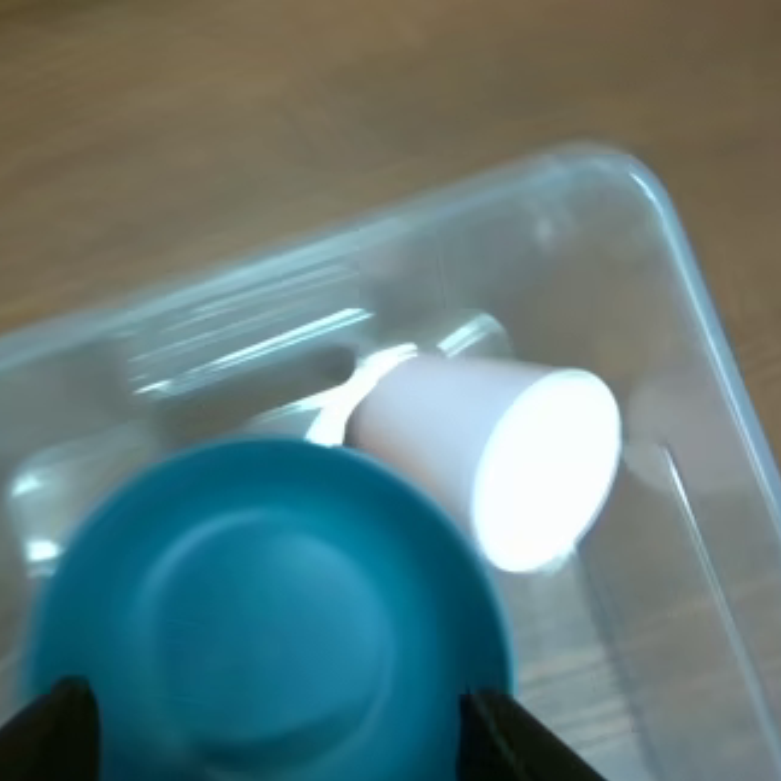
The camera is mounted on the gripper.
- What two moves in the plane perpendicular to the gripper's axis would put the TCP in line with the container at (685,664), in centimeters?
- The sideways and vertical offset from the gripper's axis to the container at (685,664) is 19.0 centimeters to the right and 18.7 centimeters down.
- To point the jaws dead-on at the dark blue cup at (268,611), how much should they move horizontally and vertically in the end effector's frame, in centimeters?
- Shift 0.7 centimeters to the left and 14.1 centimeters down.
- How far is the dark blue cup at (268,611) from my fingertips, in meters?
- 0.241 meters in a straight line.
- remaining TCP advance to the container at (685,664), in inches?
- Around 8.4 inches forward.
